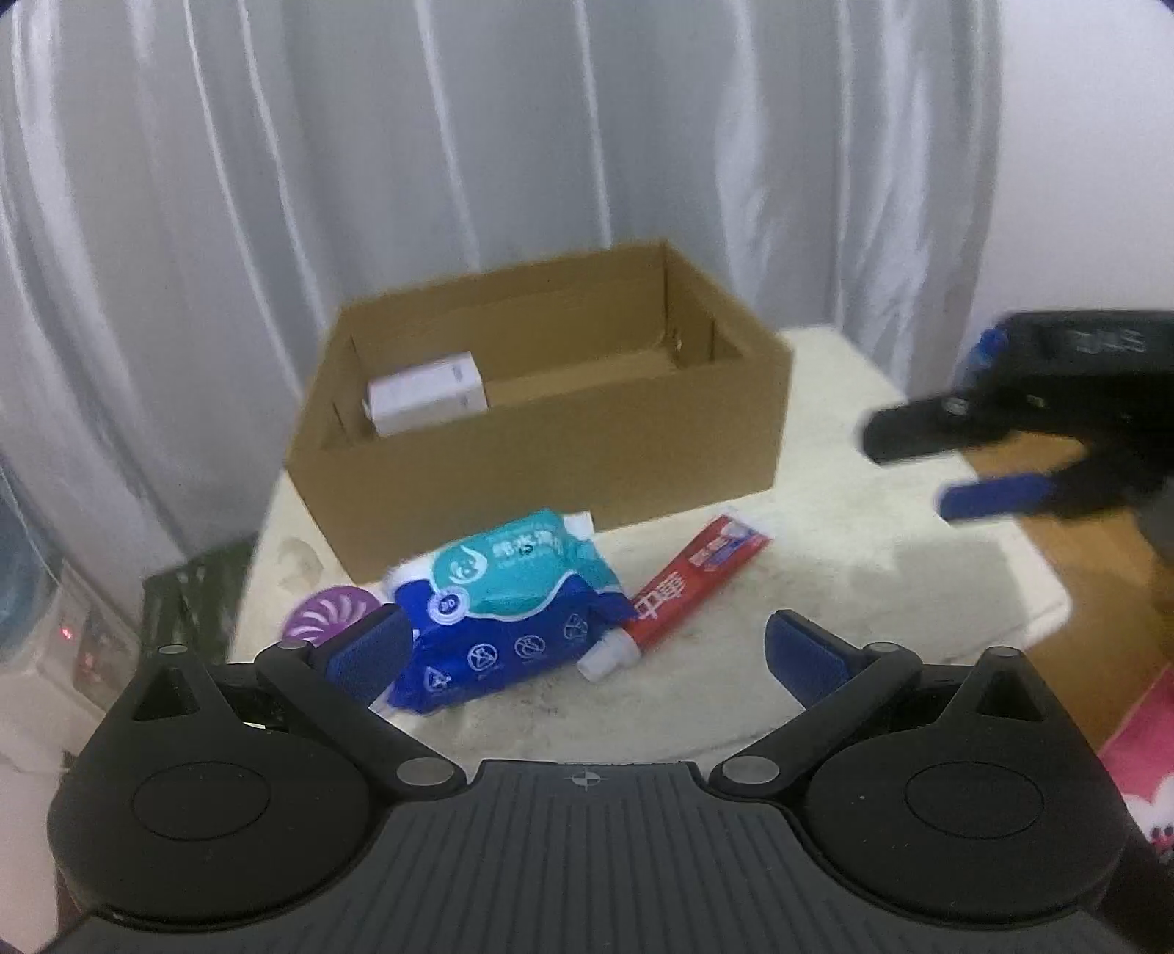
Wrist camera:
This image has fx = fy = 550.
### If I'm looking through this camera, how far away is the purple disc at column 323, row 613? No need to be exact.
26cm.

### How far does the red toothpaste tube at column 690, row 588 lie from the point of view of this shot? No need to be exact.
28cm.

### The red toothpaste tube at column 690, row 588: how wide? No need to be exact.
3cm.

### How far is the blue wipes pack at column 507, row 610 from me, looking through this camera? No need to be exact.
25cm.

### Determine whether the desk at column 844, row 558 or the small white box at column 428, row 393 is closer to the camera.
The desk.

